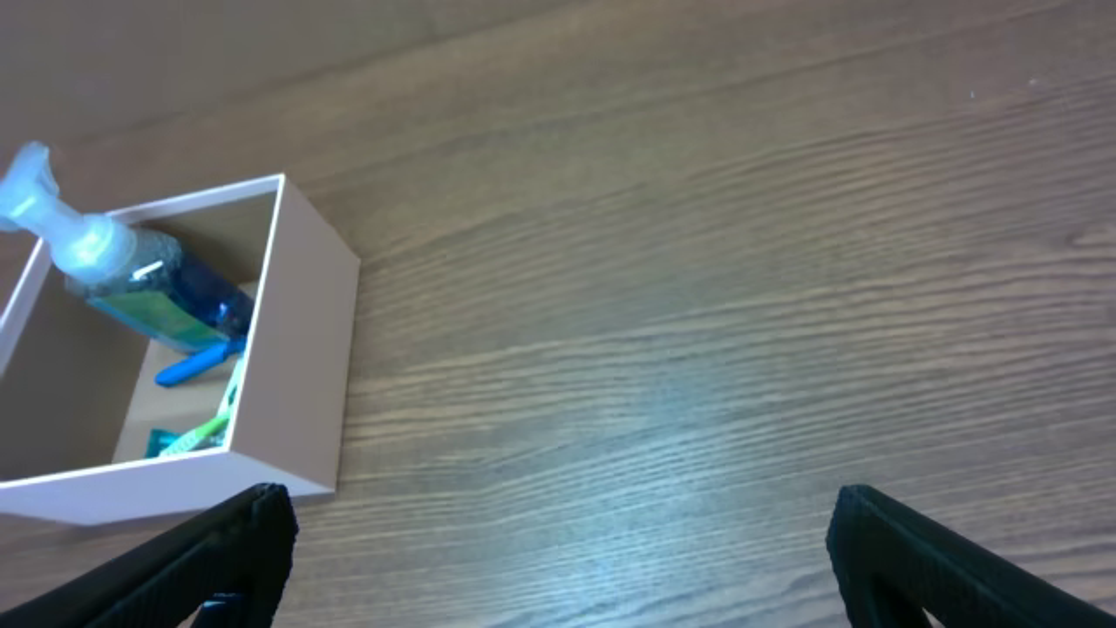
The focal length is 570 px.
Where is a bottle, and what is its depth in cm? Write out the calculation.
Pixel: (136, 276)
Edges: (89, 303), (142, 229)
Span in pixels = sqrt((142 - 89)**2 + (303 - 229)**2) = 91 px
Actual span ~ 5.9 cm
Depth = focal length * actual span / span in pixels = 570 * 5.9 / 91 = 37.0 cm
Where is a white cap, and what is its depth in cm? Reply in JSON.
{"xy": [91, 241], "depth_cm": 33.4}
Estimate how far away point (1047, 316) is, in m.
0.328
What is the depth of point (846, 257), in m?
0.372
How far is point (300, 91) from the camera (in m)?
0.593
